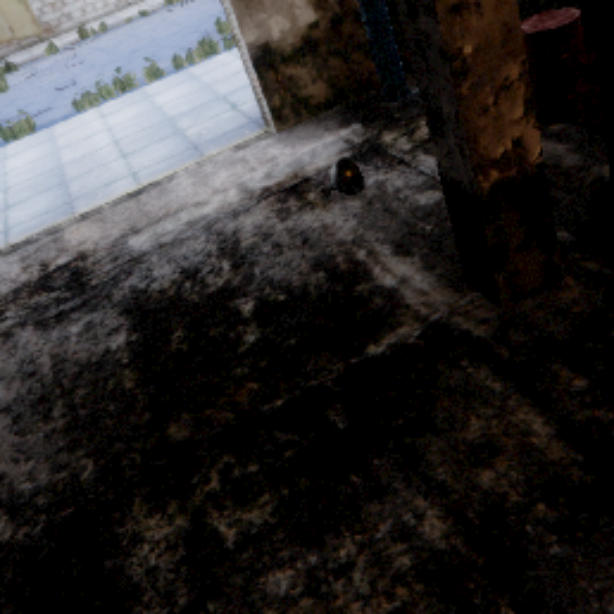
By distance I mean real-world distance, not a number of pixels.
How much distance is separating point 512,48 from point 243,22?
572 centimetres

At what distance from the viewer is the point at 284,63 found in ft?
33.3

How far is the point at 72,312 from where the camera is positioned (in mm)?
8000

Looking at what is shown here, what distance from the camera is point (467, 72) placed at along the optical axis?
4.78 meters

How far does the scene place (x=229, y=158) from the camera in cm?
1034

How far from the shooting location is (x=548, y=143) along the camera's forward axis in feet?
25.4

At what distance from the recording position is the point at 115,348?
7.12 metres

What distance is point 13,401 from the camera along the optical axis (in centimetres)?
693

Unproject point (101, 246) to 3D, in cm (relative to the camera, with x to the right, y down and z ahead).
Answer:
(-250, -75, 923)

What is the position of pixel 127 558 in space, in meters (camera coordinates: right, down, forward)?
(-1.15, 1.60, 4.91)

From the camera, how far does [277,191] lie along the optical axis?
29.2 ft

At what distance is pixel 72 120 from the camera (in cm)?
1530

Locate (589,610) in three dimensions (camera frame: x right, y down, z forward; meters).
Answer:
(1.35, 1.45, 3.68)

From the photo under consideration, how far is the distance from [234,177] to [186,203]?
28.1 inches
